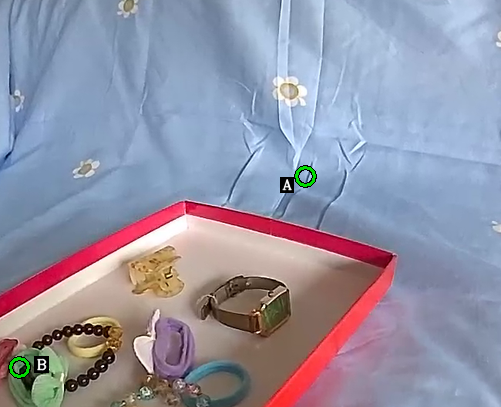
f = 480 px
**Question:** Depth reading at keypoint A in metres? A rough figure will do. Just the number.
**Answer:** 0.60

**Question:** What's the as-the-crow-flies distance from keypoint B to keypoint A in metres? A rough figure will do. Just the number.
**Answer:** 0.43

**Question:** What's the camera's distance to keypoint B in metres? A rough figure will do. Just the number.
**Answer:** 0.25

